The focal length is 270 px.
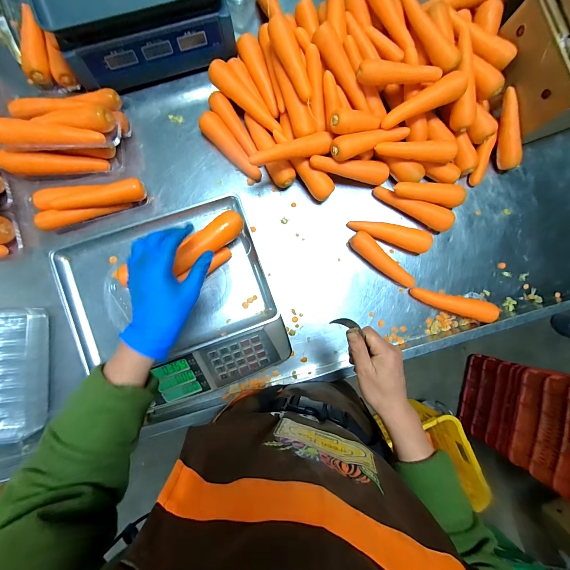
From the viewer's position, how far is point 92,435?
27.3 cm

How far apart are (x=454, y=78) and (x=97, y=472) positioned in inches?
34.13

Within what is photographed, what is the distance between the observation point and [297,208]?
0.619m

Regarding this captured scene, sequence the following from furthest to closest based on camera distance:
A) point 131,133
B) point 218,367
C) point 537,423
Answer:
point 537,423, point 131,133, point 218,367

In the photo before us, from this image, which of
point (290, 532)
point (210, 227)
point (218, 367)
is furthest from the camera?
point (218, 367)

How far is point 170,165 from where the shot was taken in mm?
601

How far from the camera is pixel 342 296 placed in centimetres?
61.8

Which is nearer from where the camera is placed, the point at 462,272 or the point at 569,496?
the point at 462,272

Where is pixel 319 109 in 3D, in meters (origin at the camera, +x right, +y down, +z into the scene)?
(0.072, -0.367, 0.561)

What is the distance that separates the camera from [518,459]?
3.525 ft

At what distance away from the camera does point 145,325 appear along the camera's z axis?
12.69 inches

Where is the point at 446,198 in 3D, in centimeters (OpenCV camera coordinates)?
(36.8, -19.8, 61.2)

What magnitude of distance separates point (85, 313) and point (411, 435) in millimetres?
539

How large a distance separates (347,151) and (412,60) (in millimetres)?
226

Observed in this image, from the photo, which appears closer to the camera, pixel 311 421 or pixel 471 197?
pixel 311 421

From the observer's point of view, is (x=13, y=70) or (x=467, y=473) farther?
(x=467, y=473)

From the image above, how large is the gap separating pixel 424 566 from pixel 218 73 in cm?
76.7

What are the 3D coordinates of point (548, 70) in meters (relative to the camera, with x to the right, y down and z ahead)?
(0.518, -0.423, 0.529)

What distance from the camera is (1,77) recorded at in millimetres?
613

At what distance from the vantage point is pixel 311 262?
0.615 metres

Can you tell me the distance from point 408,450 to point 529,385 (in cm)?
116.5

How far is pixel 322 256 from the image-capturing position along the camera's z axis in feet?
2.031

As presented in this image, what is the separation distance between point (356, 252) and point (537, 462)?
1.150m
